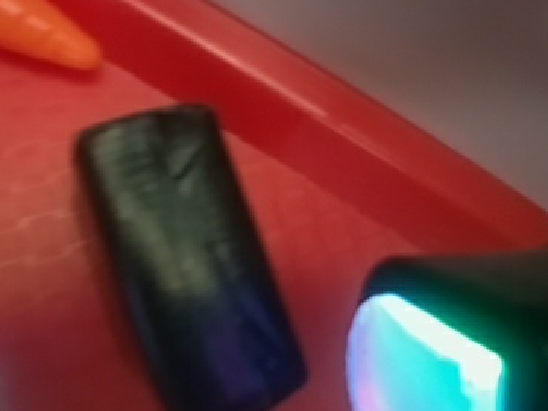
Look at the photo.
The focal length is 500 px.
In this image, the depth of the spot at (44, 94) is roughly 11 centimetres.
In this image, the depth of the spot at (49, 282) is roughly 10 centimetres.
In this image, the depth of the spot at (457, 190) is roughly 13 centimetres.
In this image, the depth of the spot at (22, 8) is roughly 9 centimetres.
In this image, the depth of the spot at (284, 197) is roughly 13 centimetres.
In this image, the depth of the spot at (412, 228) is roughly 13 centimetres.
